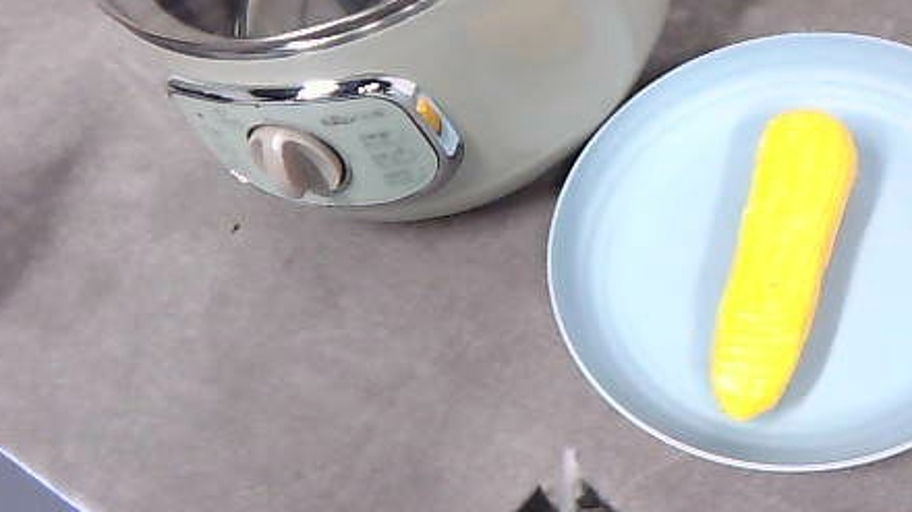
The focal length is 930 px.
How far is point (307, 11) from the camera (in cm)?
47.8
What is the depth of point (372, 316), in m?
0.443
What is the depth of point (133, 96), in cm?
55.2
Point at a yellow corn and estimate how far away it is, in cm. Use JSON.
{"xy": [805, 173], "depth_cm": 36.8}
